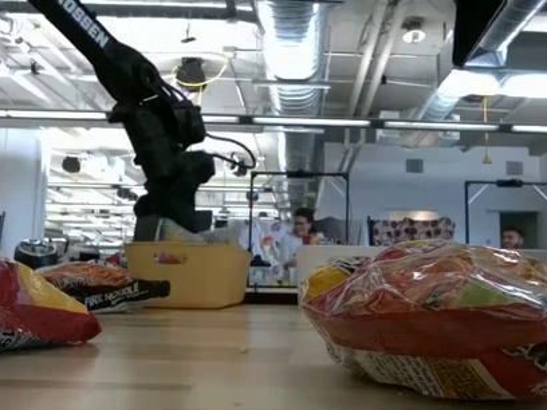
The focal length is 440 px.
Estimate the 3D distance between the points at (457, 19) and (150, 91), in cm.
44.3
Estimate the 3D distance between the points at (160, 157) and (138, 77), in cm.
11.9
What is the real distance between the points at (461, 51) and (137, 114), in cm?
46.1
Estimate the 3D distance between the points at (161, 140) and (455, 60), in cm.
42.9
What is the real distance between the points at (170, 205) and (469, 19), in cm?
45.3
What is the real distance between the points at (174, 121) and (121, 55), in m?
0.117
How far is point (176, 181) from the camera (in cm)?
64.1
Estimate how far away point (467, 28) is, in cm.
42.7
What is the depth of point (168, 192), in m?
0.628
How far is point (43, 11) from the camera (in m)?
0.562
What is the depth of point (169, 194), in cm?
63.4
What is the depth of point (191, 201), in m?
0.663
